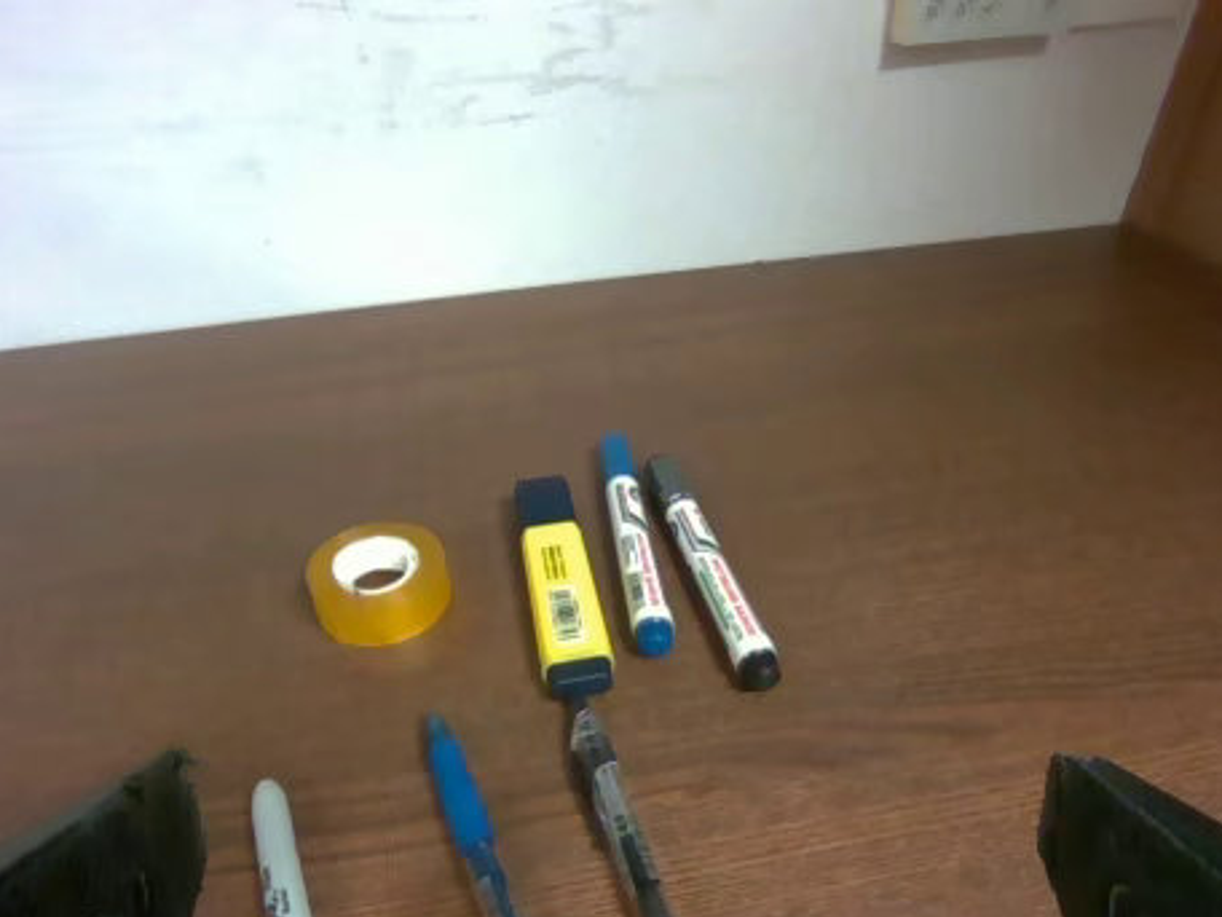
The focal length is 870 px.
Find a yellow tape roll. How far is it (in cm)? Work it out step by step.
Pixel: (379, 567)
Edge pixels: (315, 597), (447, 571)
Apparent size = sqrt((447 - 315)**2 + (597 - 571)**2) = 135 px
Physical size ~ 5.0 cm
Depth = focal length * physical size / apparent size = 870 * 5.0 / 135 = 32.2 cm
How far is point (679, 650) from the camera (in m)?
0.328
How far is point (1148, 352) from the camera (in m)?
0.508
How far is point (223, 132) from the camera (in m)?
0.517
